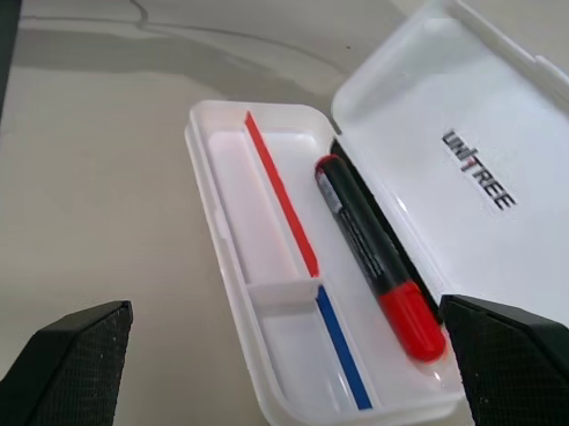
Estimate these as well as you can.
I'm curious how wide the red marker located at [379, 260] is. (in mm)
19mm.

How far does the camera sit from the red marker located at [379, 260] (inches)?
8.9in.

